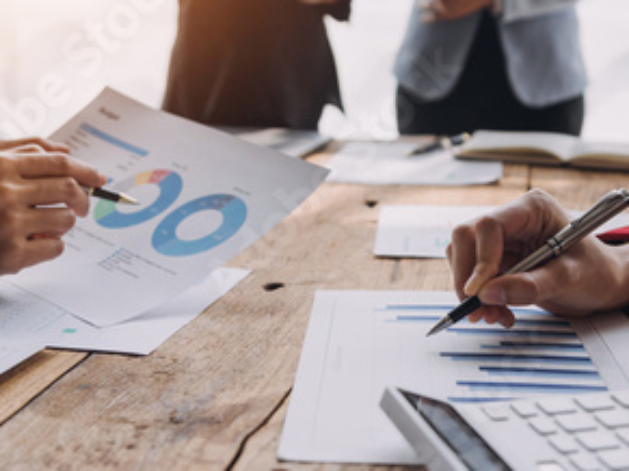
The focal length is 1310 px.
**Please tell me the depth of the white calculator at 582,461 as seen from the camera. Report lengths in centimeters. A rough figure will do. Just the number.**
57

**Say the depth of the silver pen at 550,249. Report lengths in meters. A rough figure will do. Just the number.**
0.74

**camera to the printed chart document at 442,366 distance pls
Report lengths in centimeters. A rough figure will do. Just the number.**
69

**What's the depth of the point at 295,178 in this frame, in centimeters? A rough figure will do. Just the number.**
86

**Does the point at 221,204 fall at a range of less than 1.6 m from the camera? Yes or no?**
yes

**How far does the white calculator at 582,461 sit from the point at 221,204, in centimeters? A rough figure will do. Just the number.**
37

